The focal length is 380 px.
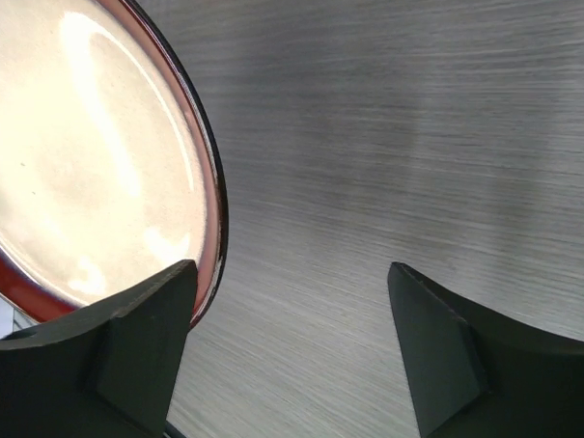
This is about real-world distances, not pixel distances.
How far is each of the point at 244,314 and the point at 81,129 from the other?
22.5 cm

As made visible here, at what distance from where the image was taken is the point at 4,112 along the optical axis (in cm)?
19.6

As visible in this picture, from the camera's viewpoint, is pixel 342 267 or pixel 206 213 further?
pixel 342 267

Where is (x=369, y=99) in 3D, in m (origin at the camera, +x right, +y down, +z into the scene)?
(0.055, -0.085, 0.268)

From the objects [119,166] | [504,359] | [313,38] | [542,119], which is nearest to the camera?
[504,359]

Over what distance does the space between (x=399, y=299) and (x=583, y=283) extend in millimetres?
132

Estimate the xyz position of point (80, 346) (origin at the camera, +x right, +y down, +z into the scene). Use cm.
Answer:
(-3.9, 2.4, 6.9)

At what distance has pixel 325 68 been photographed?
28.9 cm

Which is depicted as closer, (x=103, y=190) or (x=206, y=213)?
(x=206, y=213)

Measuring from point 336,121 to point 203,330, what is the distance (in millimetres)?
252

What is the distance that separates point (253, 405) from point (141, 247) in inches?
9.03

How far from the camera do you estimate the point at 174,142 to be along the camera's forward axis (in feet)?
0.501

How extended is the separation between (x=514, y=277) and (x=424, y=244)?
5.5cm

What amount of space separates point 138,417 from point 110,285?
136 millimetres

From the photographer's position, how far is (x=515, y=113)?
8.33 inches

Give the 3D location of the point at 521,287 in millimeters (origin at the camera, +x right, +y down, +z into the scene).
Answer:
(132, 40, 212)

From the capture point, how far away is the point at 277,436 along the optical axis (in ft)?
1.098

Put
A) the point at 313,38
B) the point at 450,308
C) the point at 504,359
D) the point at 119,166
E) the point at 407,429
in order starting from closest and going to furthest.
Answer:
the point at 504,359 → the point at 450,308 → the point at 119,166 → the point at 407,429 → the point at 313,38

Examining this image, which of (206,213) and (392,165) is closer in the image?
(206,213)

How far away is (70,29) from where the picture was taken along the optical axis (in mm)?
153

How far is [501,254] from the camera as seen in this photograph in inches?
8.60

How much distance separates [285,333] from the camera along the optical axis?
1.064ft

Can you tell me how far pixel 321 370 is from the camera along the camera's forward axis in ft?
0.990
